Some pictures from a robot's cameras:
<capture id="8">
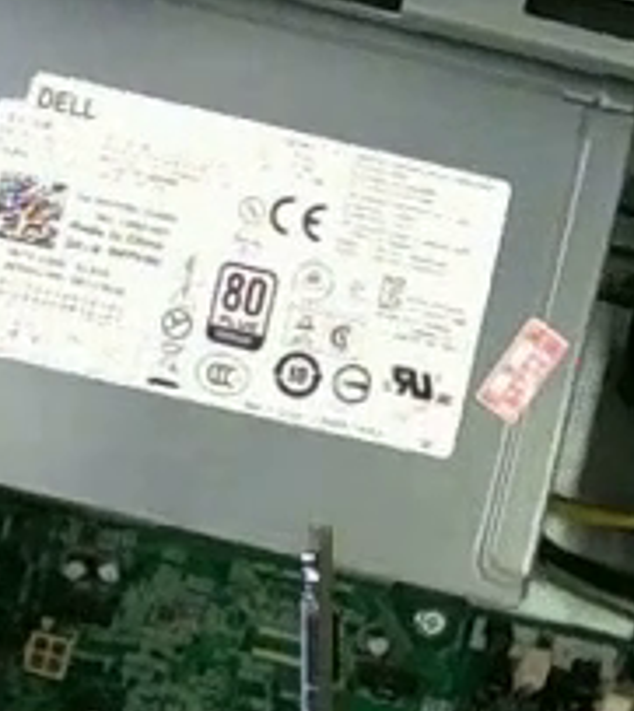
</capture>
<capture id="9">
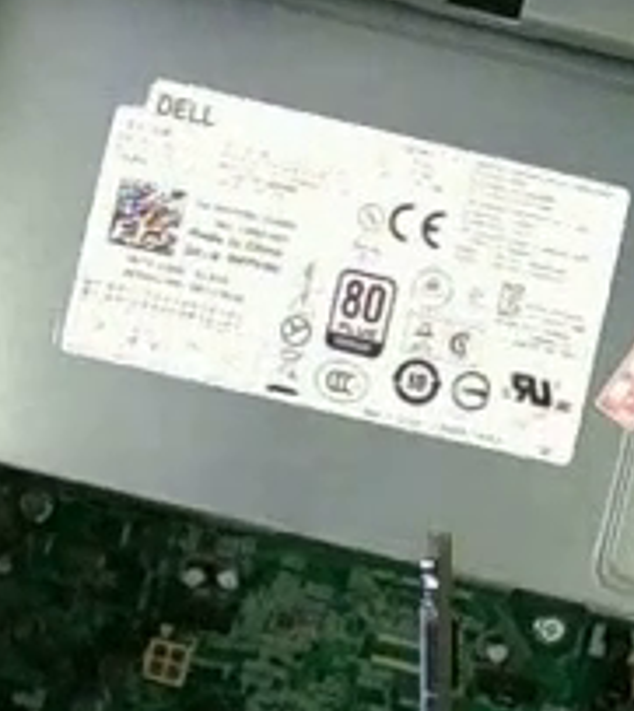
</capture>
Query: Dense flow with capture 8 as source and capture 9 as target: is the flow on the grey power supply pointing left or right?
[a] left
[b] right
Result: b
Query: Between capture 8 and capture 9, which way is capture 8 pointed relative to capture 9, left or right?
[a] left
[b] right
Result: b
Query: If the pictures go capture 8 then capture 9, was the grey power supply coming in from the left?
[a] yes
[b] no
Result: a
